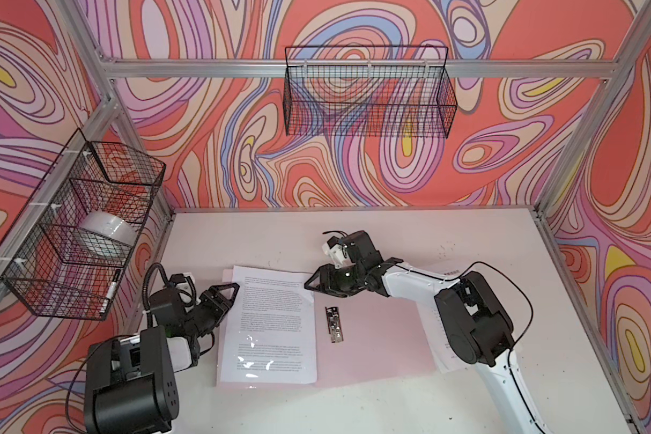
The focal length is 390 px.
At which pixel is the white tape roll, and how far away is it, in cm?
(108, 234), 74.4 cm
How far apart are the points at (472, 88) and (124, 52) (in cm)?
83.6
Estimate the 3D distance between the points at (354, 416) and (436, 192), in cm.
71.9
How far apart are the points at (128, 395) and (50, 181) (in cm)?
51.5
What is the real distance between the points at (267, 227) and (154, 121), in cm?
43.3
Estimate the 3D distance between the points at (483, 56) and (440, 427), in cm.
85.6
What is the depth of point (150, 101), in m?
0.993
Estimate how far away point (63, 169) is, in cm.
77.1
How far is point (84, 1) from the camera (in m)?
0.821
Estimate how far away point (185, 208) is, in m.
1.262
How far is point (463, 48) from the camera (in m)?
0.924
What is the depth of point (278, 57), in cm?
93.1
